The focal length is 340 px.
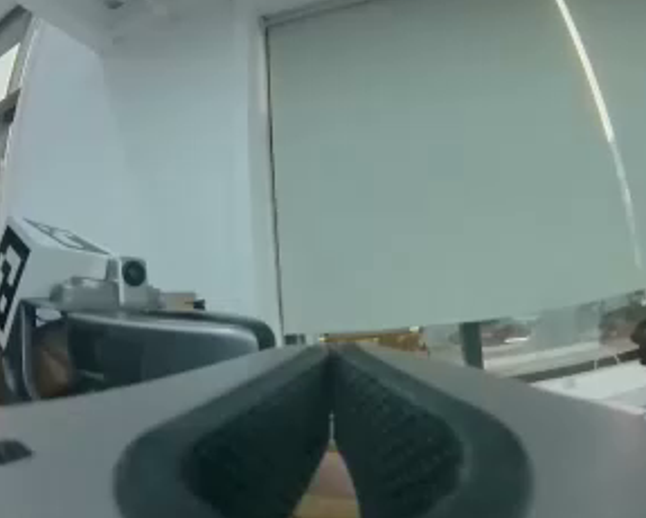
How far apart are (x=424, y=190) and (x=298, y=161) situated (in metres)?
0.647

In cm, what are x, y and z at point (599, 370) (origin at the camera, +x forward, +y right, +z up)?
(135.5, 128.4, -59.3)

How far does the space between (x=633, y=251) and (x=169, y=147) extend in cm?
236.9

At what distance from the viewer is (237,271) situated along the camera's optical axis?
5.083ft

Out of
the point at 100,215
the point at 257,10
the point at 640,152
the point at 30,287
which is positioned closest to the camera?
the point at 30,287

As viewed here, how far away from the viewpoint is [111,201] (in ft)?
5.921

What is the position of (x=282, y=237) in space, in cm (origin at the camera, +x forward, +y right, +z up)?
(169.5, -20.2, 10.3)

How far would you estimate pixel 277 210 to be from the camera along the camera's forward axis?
1700 millimetres

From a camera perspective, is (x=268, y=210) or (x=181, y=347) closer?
(x=181, y=347)

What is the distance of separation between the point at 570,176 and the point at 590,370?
0.930m

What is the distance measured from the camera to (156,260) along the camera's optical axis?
1695 mm

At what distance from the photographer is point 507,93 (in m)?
1.367

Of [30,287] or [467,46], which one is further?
[467,46]

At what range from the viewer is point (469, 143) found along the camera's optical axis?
4.697 feet

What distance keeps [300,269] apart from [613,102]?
1.769 m

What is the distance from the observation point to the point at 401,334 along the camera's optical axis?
166.4 centimetres

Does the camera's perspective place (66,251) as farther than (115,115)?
No

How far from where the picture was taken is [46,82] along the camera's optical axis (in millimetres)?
2087

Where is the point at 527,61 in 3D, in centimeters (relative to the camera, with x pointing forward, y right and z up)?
(132.6, 103.1, 93.3)

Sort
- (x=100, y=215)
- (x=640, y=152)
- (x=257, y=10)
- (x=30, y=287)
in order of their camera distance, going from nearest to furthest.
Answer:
(x=30, y=287)
(x=640, y=152)
(x=257, y=10)
(x=100, y=215)

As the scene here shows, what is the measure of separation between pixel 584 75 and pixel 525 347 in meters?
1.392

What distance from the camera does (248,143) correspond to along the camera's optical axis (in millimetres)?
1544

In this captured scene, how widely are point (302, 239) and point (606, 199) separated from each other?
1460mm
